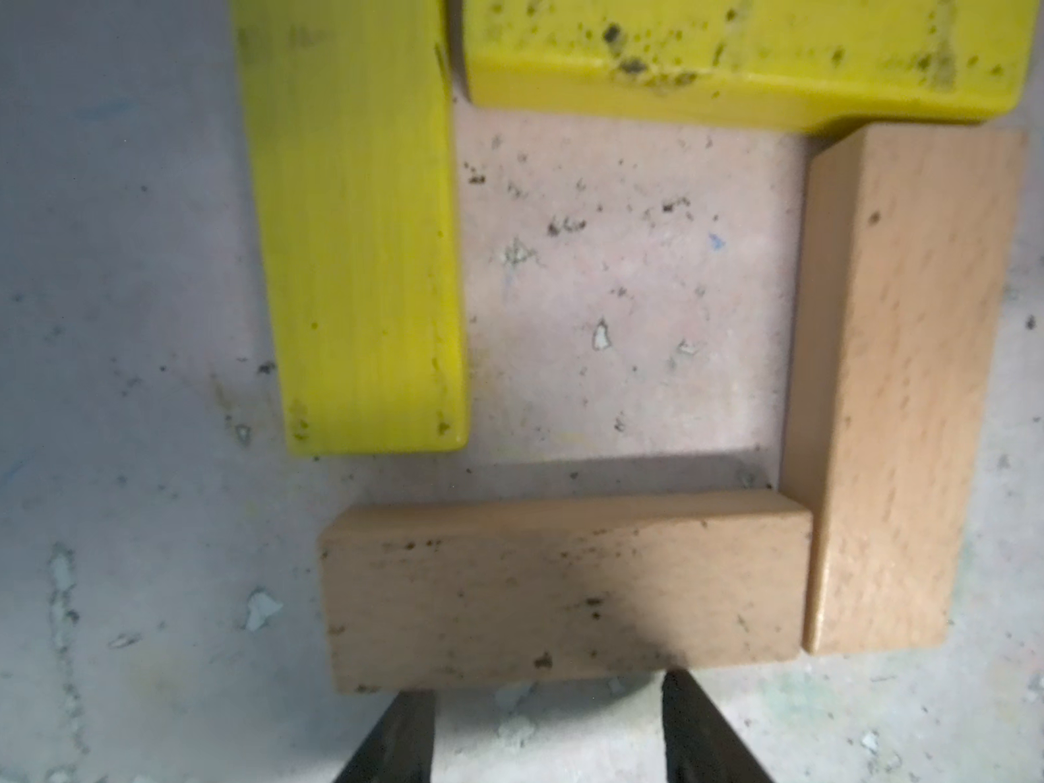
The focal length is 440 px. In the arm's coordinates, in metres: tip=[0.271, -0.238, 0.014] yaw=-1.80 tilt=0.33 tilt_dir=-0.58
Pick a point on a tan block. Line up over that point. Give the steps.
Tan block: at (560, 588)
Where the gripper would land: (549, 669)
Error right in the image ≈ 0.001 m
Error up in the image ≈ 0.024 m
Image right, in the arm's axes = (cos(yaw), sin(yaw)) = (cos(-1.80), sin(-1.80)) = (-0.227, -0.974)
Image up, in the arm's axes = (-sin(yaw), cos(yaw)) = (0.974, -0.227)
Move = error right * image right + error up * image up = 0.001 * (-0.227, -0.974) + 0.024 * (0.974, -0.227) = (0.023, -0.006) m
New position = tip + move = (0.271, -0.238) + (0.023, -0.006) = (0.294, -0.244) m
Length of the move = sqrt(0.023^2 + (-0.006)^2) = 0.024 m
Already lined up (within 0.02 m)? 0.024 >= 0.02, so no
